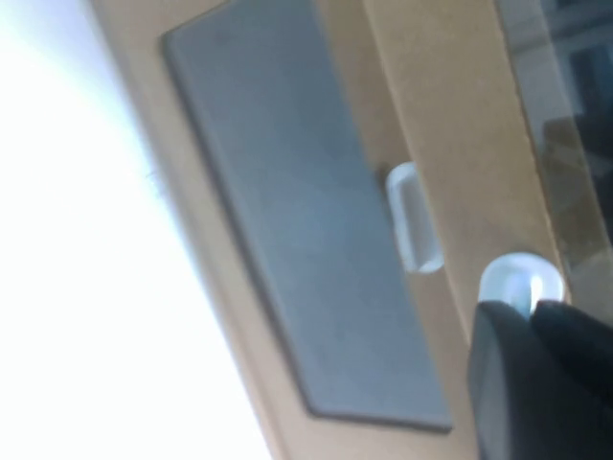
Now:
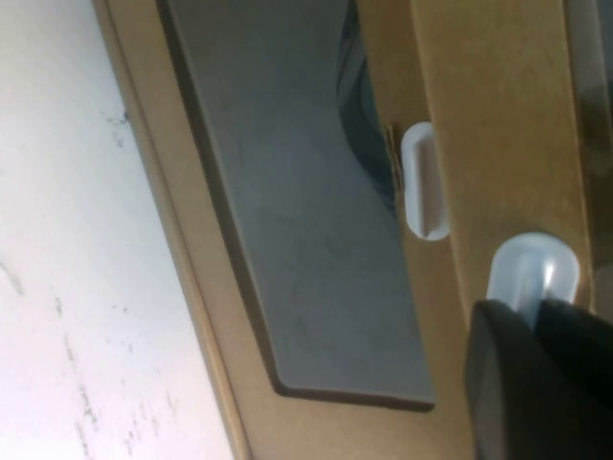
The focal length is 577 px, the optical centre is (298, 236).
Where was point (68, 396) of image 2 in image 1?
[127, 417]
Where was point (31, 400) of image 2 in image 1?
[95, 421]
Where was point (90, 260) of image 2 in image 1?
[142, 298]
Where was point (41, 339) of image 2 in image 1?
[102, 369]
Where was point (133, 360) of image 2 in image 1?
[184, 385]
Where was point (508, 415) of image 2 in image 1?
on the gripper
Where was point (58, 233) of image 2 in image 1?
[114, 278]
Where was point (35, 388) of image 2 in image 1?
[98, 411]
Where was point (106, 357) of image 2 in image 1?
[159, 383]
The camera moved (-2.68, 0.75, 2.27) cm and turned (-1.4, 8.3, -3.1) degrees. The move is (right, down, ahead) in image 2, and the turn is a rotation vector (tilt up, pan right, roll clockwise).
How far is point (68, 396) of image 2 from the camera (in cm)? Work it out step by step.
Same point in image 1: (127, 417)
Lens distortion: small
Without the rotation = (127, 417) rotated by (1.4, -8.3, 3.1) degrees = (23, 399)
Shift in x = 23 - 68 = -45 px
Pixels from centre = 23 - 298 = -275 px
Depth = (focal length * move right - pixels from centre * move ahead) / shift = (577 * (-2.68) - (-275) * 2.27) / (-45) = (-1546.36 - (-624.25)) / (-45) = -922.11 / (-45) = 20.5 cm
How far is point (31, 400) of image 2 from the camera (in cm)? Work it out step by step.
Same point in image 1: (95, 421)
Lens distortion: small
Without the rotation = (95, 421) rotated by (1.4, -8.3, 3.1) degrees = (-13, 403)
Shift in x = -13 - 31 = -44 px
Pixels from centre = -13 - 298 = -311 px
Depth = (focal length * move right - pixels from centre * move ahead) / shift = (577 * (-2.68) - (-311) * 2.27) / (-44) = (-1546.36 - (-705.97)) / (-44) = -840.39 / (-44) = 19.1 cm
